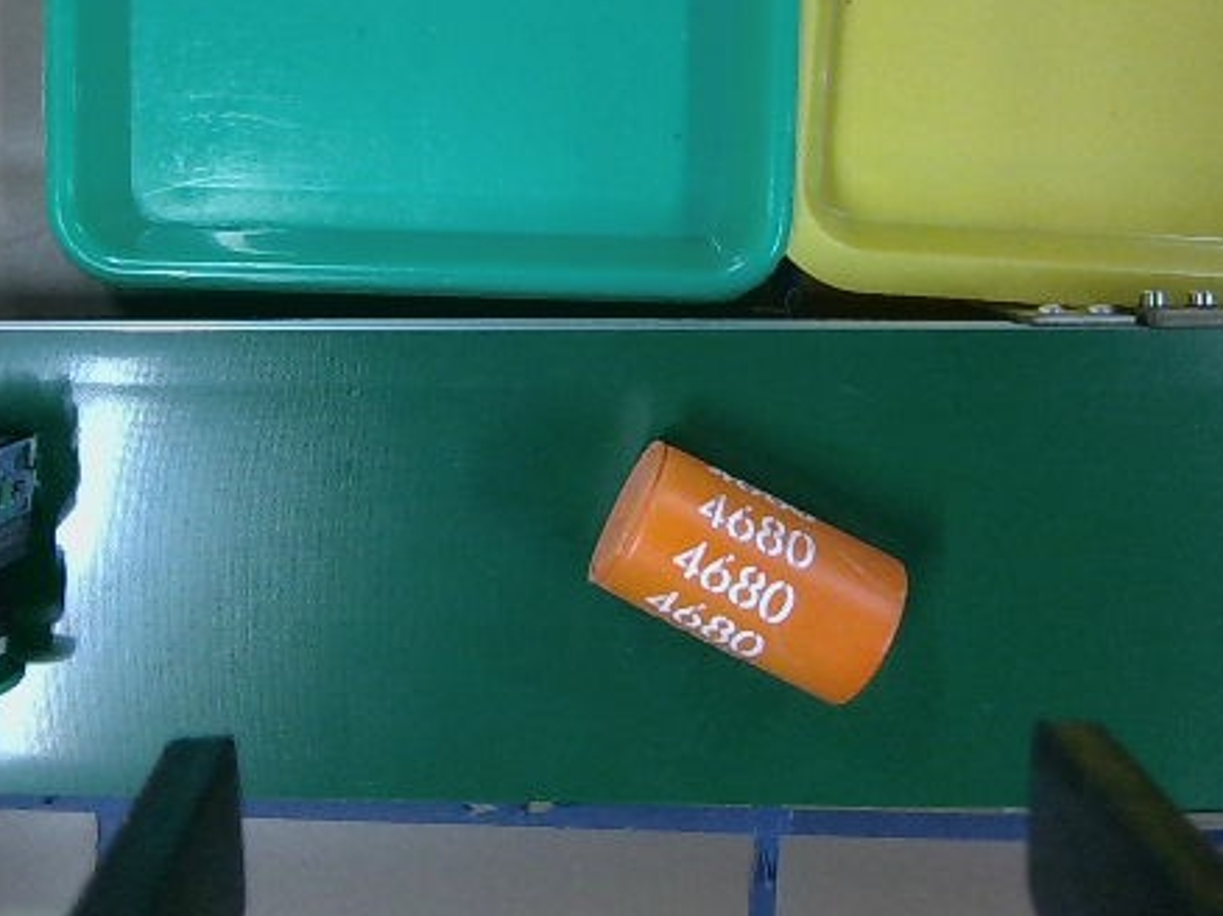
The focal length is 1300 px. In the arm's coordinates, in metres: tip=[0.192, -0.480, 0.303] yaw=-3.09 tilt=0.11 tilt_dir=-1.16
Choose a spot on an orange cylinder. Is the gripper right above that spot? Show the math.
Orange cylinder: at (707, 554)
Where the gripper would land: (603, 470)
Error right in the image ≈ 0.028 m
Error up in the image ≈ -0.020 m
Image right, in the arm's axes = (cos(yaw), sin(yaw)) = (cos(-3.09), sin(-3.09)) = (-0.999, -0.052)
Image up, in the arm's axes = (-sin(yaw), cos(yaw)) = (0.052, -0.999)
Move = error right × image right + error up × image up = 0.028 × (-0.999, -0.052) + (-0.020) × (0.052, -0.999) = (-0.029, 0.019) m
New position = tip + move = (0.192, -0.480) + (-0.029, 0.019) = (0.163, -0.461) m
Distance to move = √((-0.029)² + 0.019²) = 0.035 m
Lined up (within 0.02 m)? 0.035 ≥ 0.02, so no
